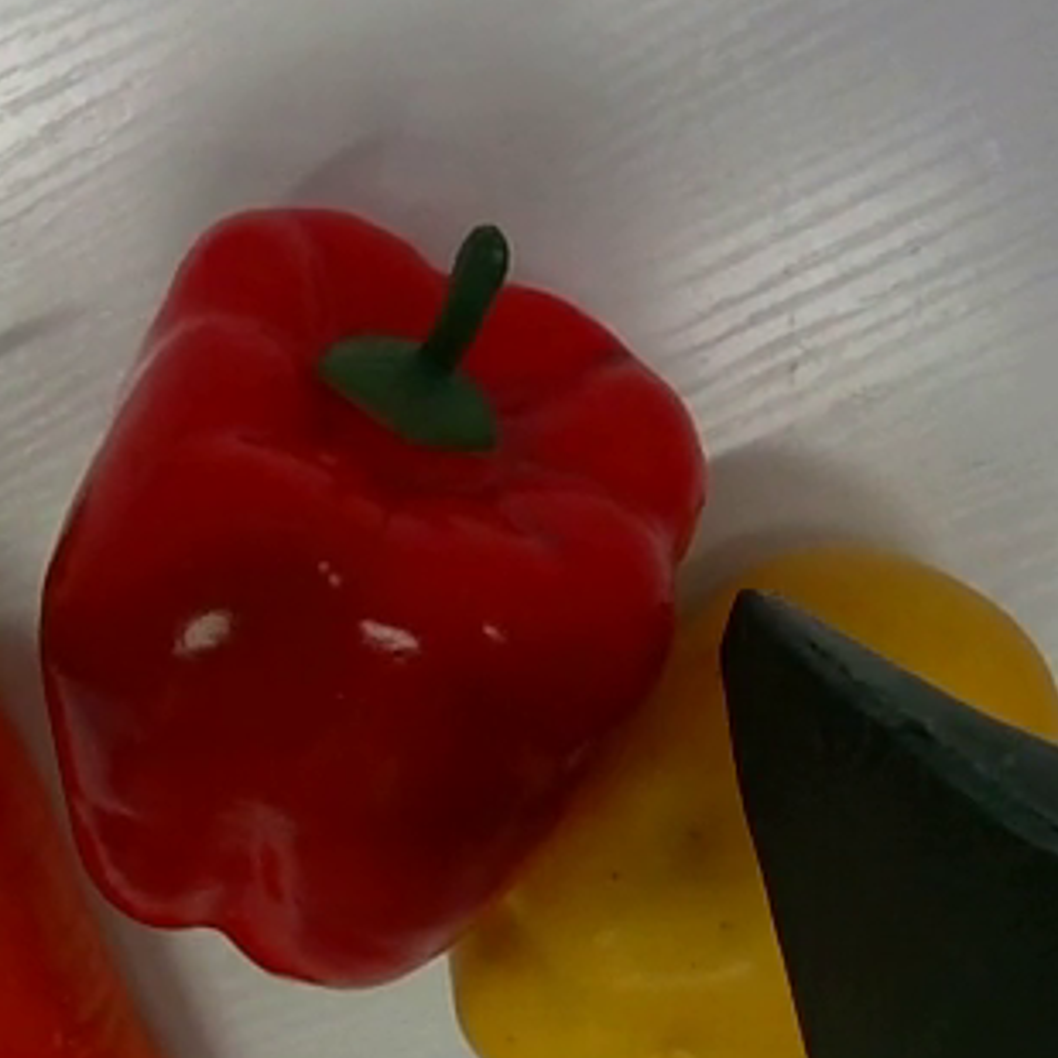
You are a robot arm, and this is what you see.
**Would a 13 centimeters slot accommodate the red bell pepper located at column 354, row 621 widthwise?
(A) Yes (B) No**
A

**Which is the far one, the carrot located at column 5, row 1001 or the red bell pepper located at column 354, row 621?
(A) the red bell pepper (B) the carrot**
B

